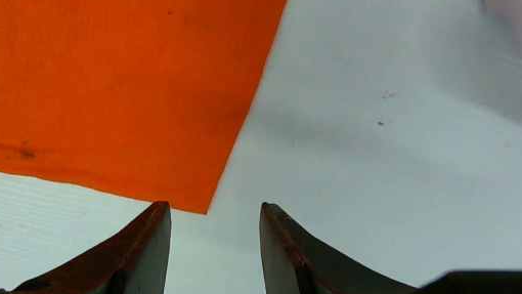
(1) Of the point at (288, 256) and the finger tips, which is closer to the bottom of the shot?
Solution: the point at (288, 256)
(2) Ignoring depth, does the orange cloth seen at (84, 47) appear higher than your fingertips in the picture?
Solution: yes
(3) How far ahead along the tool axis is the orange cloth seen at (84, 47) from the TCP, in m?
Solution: 0.089
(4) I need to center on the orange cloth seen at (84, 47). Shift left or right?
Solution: left
